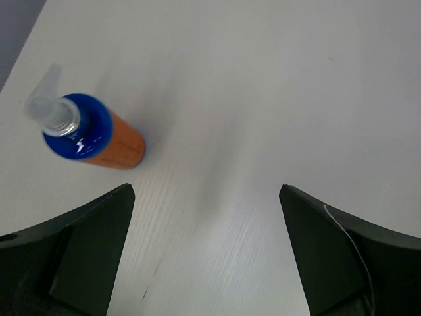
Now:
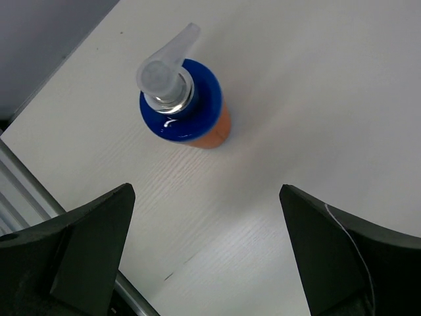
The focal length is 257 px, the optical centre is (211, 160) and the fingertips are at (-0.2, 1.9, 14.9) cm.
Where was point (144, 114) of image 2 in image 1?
[50, 144]
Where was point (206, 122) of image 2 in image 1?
[103, 136]
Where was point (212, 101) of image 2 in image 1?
[102, 119]
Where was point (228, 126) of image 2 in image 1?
[141, 143]
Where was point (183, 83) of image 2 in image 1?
[67, 109]
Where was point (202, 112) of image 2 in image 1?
[96, 129]
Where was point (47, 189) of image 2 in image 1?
out of view
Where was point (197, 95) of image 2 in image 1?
[87, 117]
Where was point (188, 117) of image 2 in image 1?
[86, 136]
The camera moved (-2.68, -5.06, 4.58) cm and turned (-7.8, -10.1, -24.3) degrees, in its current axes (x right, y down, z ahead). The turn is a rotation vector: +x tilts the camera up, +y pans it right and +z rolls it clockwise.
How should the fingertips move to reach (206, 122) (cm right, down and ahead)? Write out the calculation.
Match in image 1: (103, 136)
Lens distortion: small
With the camera's turn undone = (103, 136) rotated by (7.8, 10.1, 24.3) degrees = (175, 70)
Shift in y = 70 - 122 = -52 px
Pixels from centre = 70 - 160 = -90 px
Depth = (focal length × move down - pixels from centre × move ahead) / shift = (257 × (-5.06) - (-90) × 4.58) / (-52) = (-1300.42 - (-412.2)) / (-52) = -888.22 / (-52) = 17.1 cm
Right of the camera = (x - centre x) × depth / focal length = (206 - 211) × 17.1 / 257 = -0.3 cm
Down from the camera = (y - centre y) × depth / focal length = (122 - 160) × 17.1 / 257 = -2.5 cm
Offset = (right, down, depth) - fingertips = (-0.3, -2.5, 17.1) - (-0.2, 1.9, 14.9) = (-0.1, -4.4, 2.2) cm
Is that point where the fingertips would close? no
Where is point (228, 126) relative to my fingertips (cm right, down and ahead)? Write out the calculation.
Match in image 1: (141, 143)
Lens distortion: small
With the camera's turn undone = (141, 143) rotated by (7.8, 10.1, 24.3) degrees = (206, 91)
Shift in y = 91 - 126 = -35 px
Pixels from centre = 91 - 160 = -69 px
Depth = (focal length × move down - pixels from centre × move ahead) / shift = (257 × (-5.06) - (-69) × 4.58) / (-35) = (-1300.42 - (-316.02)) / (-35) = -984.4 / (-35) = 28.1 cm
Right of the camera = (x - centre x) × depth / focal length = (228 - 211) × 28.1 / 257 = 1.9 cm
Down from the camera = (y - centre y) × depth / focal length = (126 - 160) × 28.1 / 257 = -3.7 cm
Offset = (right, down, depth) - fingertips = (1.9, -3.7, 28.1) - (-0.2, 1.9, 14.9) = (2.1, -5.6, 13.2) cm
Is that point where the fingertips would close? no
